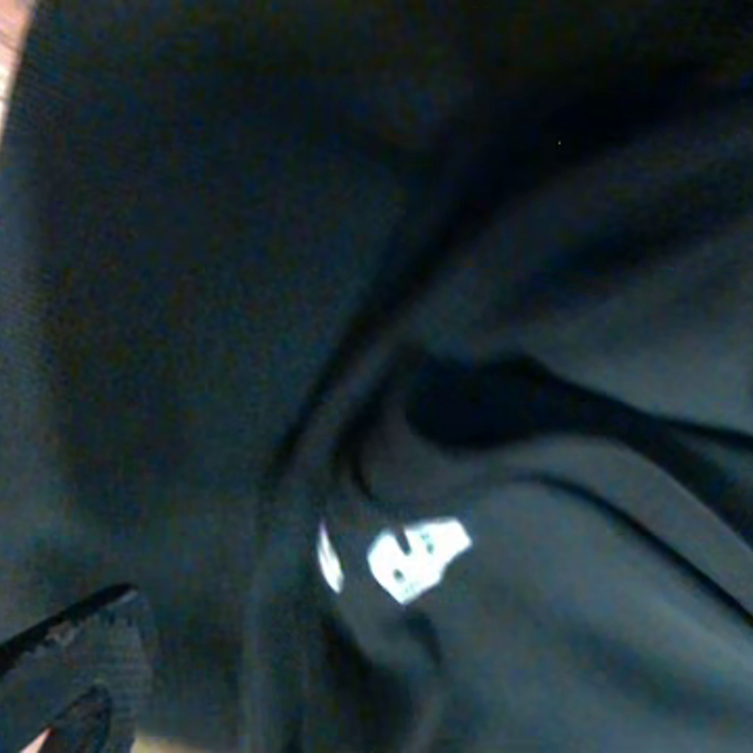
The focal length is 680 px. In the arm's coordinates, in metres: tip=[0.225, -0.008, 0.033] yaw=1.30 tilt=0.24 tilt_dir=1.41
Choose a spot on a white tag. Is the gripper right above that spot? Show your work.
White tag: at (400, 563)
Spot straight below the gripper: (419, 454)
Error right in the image: about -0.005 m
Error up in the image: about -0.027 m
Image right, in the arm's axes = (cos(yaw), sin(yaw)) = (cos(1.30), sin(1.30)) = (0.267, 0.964)
Image up, in the arm's axes = (-sin(yaw), cos(yaw)) = (-0.964, 0.267)
Move = error right * image right + error up * image up = -0.005 * (0.267, 0.964) + (-0.027) * (-0.964, 0.267) = (0.025, -0.012) m
New position = tip + move = (0.225, -0.008) + (0.025, -0.012) = (0.250, -0.020) m
Distance to move = sqrt(0.025^2 + (-0.012)^2) = 0.028 m
Lined up (within 0.02 m)? 0.028 >= 0.02, so no
